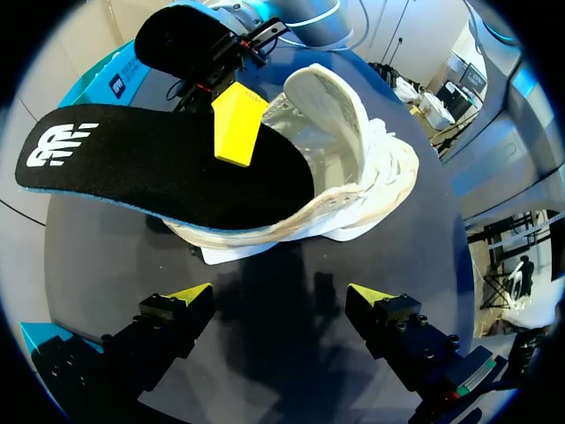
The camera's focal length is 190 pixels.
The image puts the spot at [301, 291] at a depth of 19.0 cm.
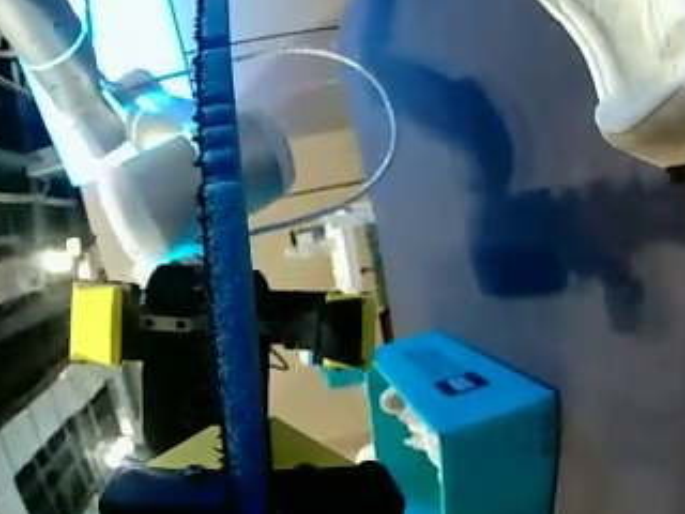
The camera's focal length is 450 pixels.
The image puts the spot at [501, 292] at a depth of 52.3 cm.
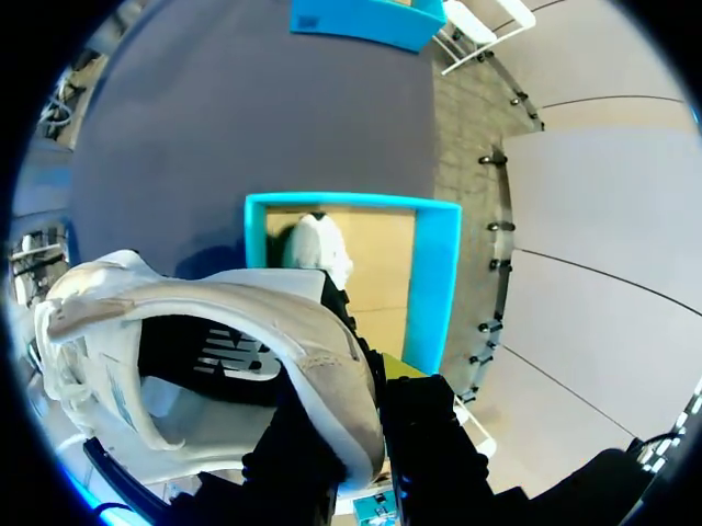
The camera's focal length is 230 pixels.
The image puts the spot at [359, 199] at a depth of 28.0 cm.
